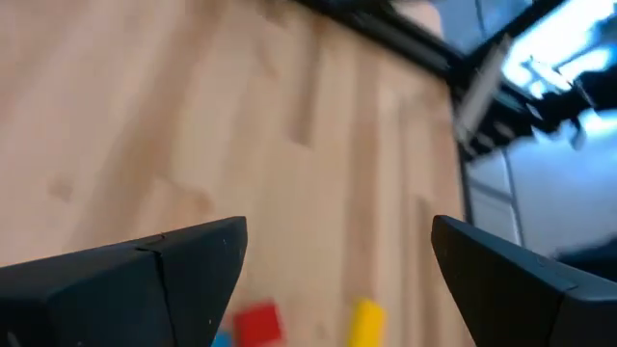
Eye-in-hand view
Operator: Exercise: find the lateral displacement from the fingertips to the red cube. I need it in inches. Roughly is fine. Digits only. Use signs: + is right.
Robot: -2
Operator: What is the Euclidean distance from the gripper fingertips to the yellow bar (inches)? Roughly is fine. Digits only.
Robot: 8
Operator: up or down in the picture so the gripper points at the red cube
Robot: down
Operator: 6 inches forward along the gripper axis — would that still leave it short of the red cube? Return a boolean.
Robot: False
